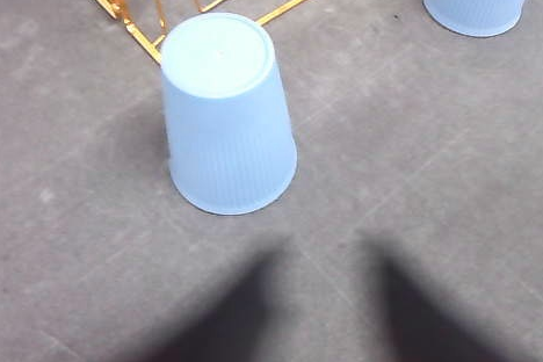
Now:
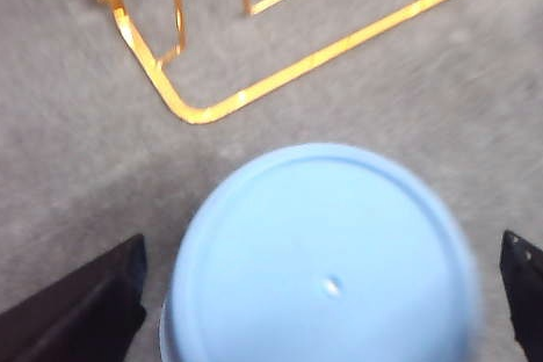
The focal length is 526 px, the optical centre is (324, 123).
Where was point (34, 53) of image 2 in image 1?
[83, 49]
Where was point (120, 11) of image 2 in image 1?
[128, 21]
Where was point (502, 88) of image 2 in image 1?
[357, 33]
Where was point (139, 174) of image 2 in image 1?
[149, 99]
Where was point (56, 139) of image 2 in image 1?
[101, 89]
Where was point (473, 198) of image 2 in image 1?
[341, 90]
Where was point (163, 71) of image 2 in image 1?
[156, 48]
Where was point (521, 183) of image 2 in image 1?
[370, 79]
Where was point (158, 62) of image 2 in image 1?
[153, 44]
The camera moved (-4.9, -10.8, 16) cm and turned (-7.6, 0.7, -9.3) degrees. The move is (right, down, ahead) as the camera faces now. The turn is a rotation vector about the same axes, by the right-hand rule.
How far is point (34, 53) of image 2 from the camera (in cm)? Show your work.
In image 1: (83, 49)
Lens distortion: small
Corrected for the turn = (83, 49) rotated by (7.6, -0.7, 9.3) degrees = (89, -65)
Parallax in y = -65 - 53 = -118 px
Pixels from centre = -65 - 123 = -188 px
Depth = (focal length * move down - pixels from centre * move ahead) / parallax = (526 * (-10.8) - (-188) * 16) / (-118) = (-5680.8 - (-3008)) / (-118) = -2672.8 / (-118) = 22.7 cm
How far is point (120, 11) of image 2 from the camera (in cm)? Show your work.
In image 1: (128, 21)
Lens distortion: small
Corrected for the turn = (128, 21) rotated by (7.6, -0.7, 9.3) degrees = (138, -87)
Parallax in y = -87 - 11 = -98 px
Pixels from centre = -87 - 123 = -210 px
Depth = (focal length * move down - pixels from centre * move ahead) / parallax = (526 * (-10.8) - (-210) * 16) / (-98) = (-5680.8 - (-3360)) / (-98) = -2320.8 / (-98) = 23.7 cm
